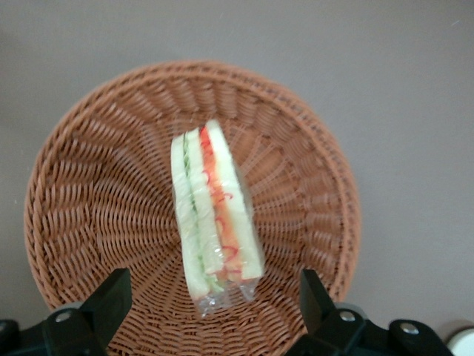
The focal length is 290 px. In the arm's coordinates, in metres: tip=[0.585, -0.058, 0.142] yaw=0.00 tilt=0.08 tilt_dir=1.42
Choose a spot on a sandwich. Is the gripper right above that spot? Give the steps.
Sandwich: pixel (212, 216)
Where the gripper would land: (219, 264)
Error right in the image ≈ -0.005 m
Error up in the image ≈ 0.026 m
Image right, in the arm's axes = (cos(yaw), sin(yaw)) = (cos(0.00), sin(0.00)) = (1.000, 0.000)
Image up, in the arm's axes = (-sin(yaw), cos(yaw)) = (0.000, 1.000)
Move = error right × image right + error up × image up = -0.005 × (1.000, 0.000) + 0.026 × (0.000, 1.000) = (-0.005, 0.026) m
New position = tip + move = (0.585, -0.058) + (-0.005, 0.026) = (0.580, -0.032) m
Length of the move = √((-0.005)² + 0.026²) = 0.026 m
Lined up (within 0.02 m)? 0.026 ≥ 0.02, so no
